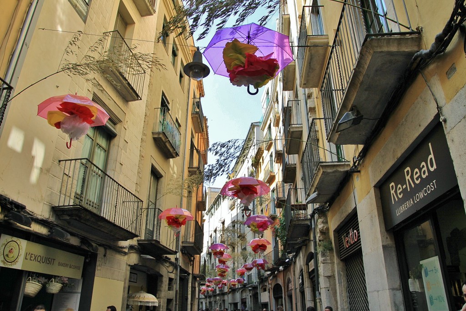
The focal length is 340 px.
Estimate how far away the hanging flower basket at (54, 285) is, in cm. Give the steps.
Edges: (57, 281), (49, 293)
Real span ≈ 24.6 cm
Apparent span = sqrt((57 - 49)^2 + (293 - 281)^2) = 14 px
Depth = focal length * real span / apparent span = 340 * 24.6 / 14 = 597.4 cm
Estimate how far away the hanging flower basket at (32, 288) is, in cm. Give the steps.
Edges: (37, 281), (28, 297)
Real span ≈ 29.3 cm
Apparent span = sqrt((37 - 28)^2 + (297 - 281)^2) = 18 px
Depth = focal length * real span / apparent span = 340 * 29.3 / 18 = 553.4 cm
